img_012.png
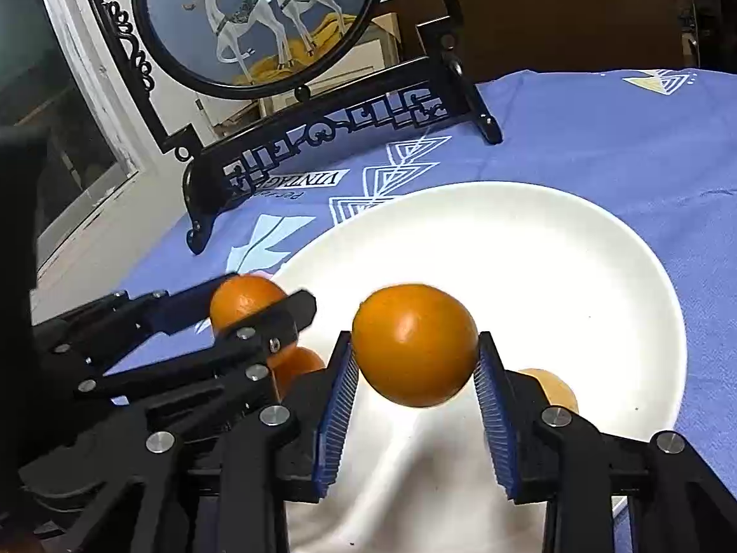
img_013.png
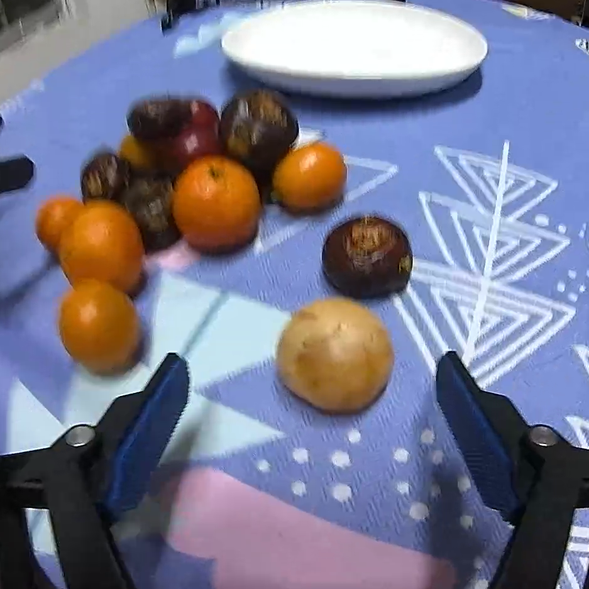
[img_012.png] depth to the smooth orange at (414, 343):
0.097 m
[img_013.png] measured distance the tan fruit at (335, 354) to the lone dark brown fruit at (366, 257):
0.054 m
